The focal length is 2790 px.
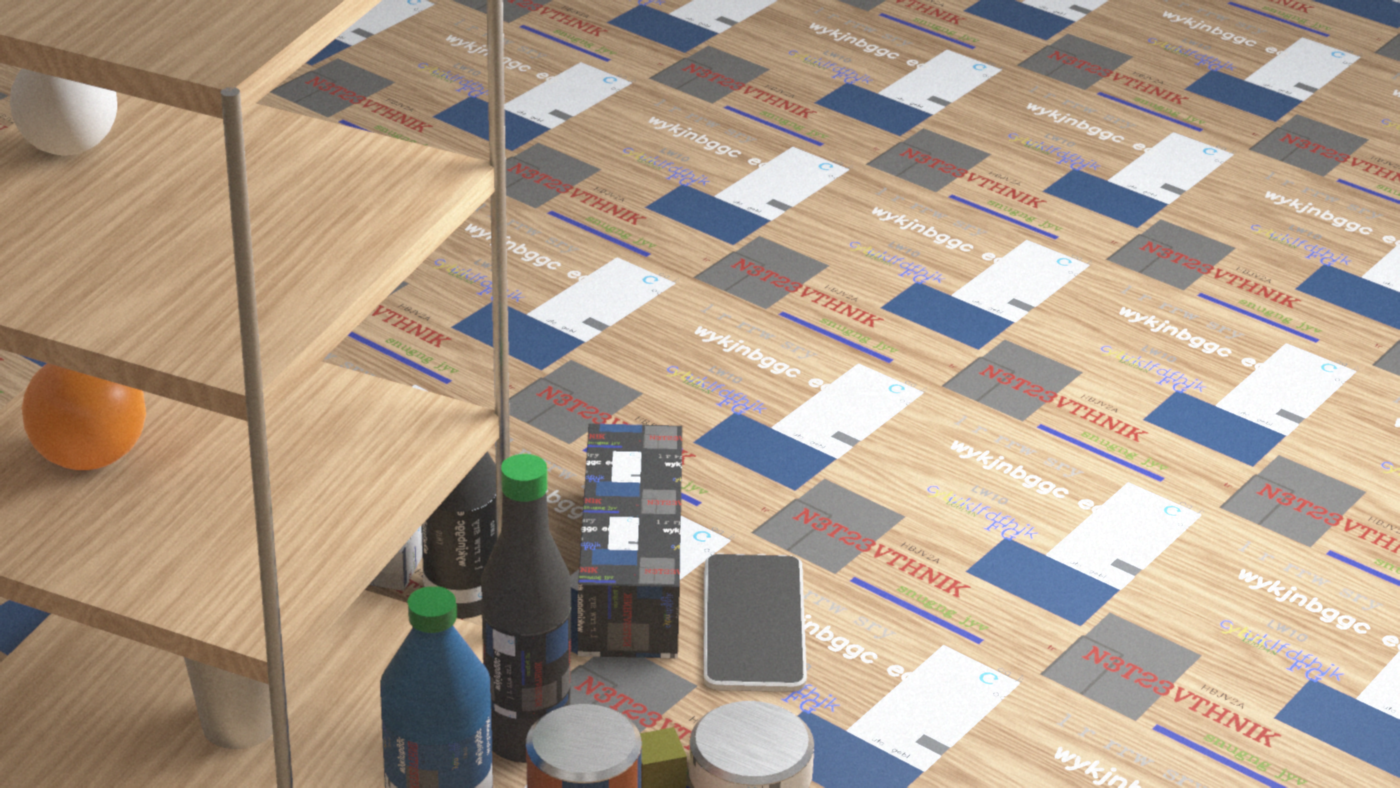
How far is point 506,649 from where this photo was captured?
187.4cm

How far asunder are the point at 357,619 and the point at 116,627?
32.2 centimetres

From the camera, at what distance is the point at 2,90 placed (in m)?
2.71

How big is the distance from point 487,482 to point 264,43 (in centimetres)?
56.2

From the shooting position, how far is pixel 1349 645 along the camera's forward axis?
6.748ft

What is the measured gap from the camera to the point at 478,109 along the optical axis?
8.851 ft

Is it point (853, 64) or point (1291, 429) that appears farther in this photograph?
point (853, 64)

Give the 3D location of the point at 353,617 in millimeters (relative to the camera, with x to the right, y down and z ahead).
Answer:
(-252, 162, 2026)

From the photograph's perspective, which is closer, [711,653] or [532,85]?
[711,653]

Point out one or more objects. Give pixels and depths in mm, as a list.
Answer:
- can [750,748]: 1894 mm
- ball [61,112]: 1747 mm

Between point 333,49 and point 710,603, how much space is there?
3.147ft

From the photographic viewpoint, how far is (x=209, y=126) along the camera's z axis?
5.990 ft

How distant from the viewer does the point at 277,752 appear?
1.71 meters

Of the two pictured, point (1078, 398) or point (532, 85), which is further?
point (532, 85)

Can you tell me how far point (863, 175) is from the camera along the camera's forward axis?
261.1cm

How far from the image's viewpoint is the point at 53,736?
1.91 m

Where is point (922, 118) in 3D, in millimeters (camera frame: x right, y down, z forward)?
(216, -267, 2706)

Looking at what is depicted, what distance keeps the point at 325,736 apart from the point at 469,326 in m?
0.55
